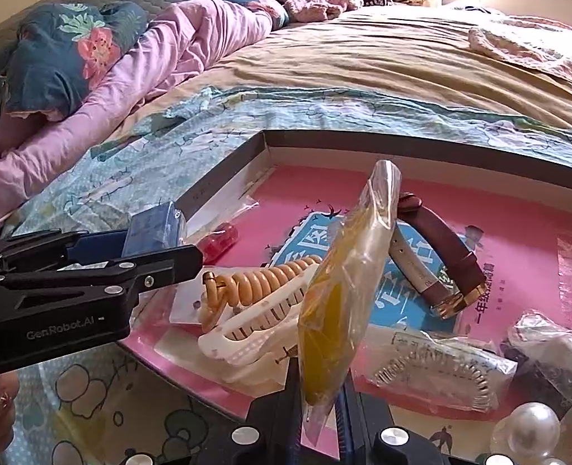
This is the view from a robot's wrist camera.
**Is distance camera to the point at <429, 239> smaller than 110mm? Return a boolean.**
False

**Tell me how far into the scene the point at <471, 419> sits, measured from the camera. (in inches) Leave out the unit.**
4.7

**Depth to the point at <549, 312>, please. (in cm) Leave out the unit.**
14.6

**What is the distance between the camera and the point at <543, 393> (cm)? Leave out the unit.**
9.8

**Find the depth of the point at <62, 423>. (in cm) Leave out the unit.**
16.5

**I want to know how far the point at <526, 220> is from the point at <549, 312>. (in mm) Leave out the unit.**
82

